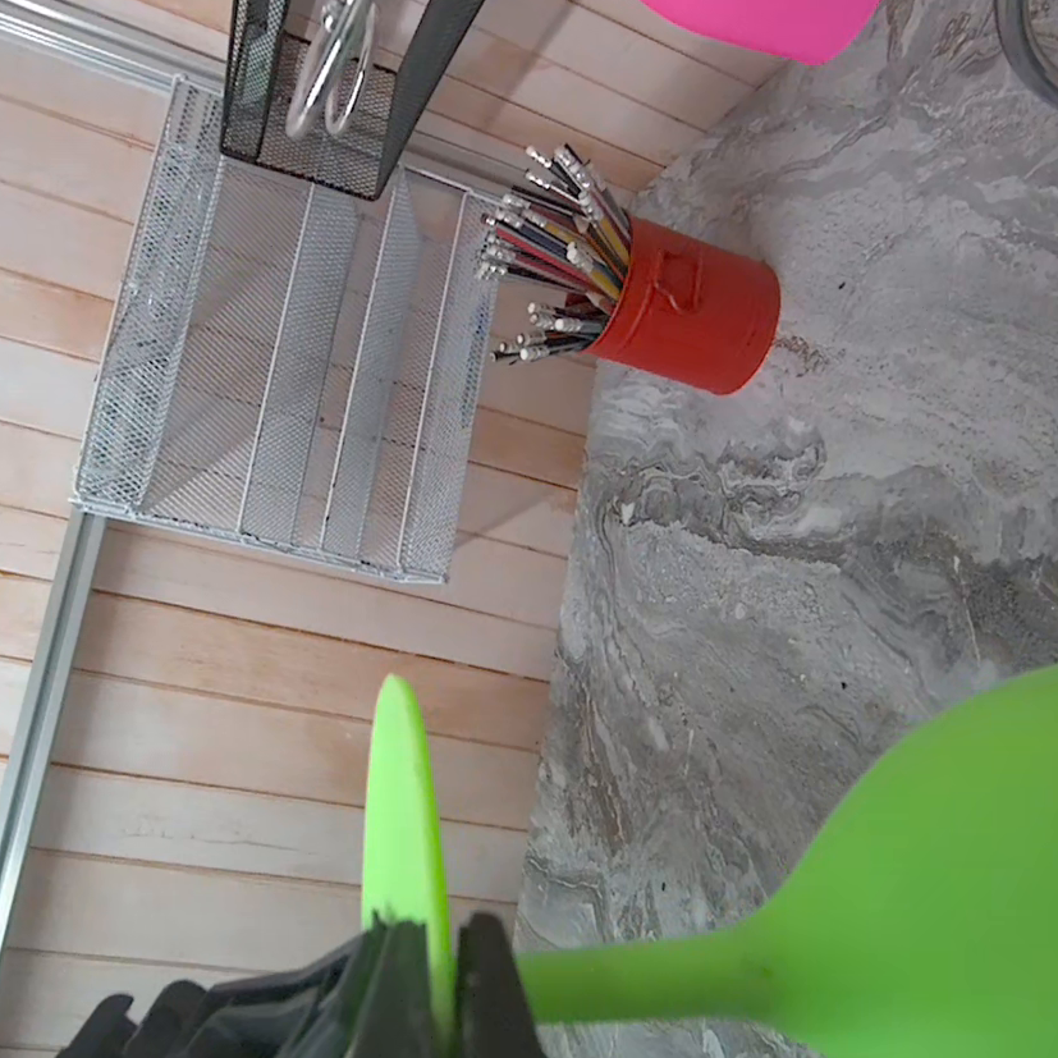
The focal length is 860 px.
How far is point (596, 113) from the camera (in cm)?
76.8
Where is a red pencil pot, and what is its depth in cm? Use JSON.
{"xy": [700, 306], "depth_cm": 55.9}
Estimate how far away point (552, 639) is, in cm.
87.9
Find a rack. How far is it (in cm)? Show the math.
Pixel: (291, 375)
Endpoints: (121, 293), (480, 375)
Size in pixels = sqrt((480 - 121)**2 + (375 - 293)**2) = 368 px
True size ~ 30.2 cm
Depth = focal length * true size / size in pixels = 860 * 30.2 / 368 = 70.6 cm
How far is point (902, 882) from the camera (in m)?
0.112
